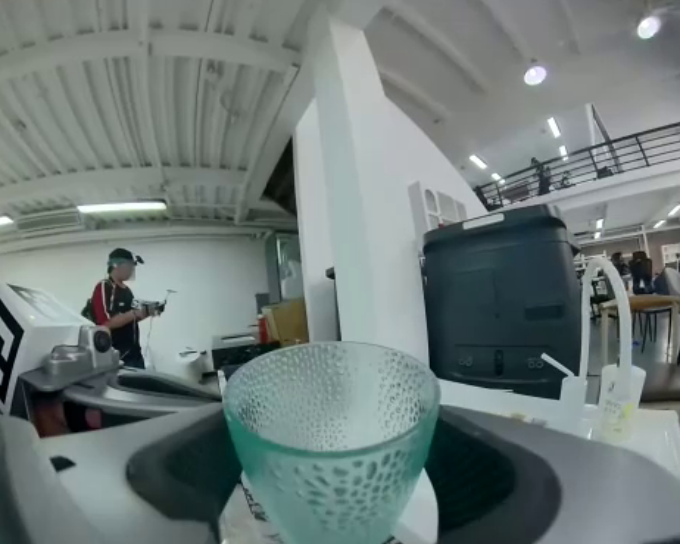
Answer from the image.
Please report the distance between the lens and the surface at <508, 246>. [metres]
0.614 m
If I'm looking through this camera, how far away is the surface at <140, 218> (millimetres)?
3084 mm
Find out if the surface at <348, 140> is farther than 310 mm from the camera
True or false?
true
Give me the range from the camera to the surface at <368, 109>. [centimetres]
78.2 cm
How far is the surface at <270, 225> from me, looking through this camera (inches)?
147.1 in
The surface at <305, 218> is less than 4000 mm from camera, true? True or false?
true
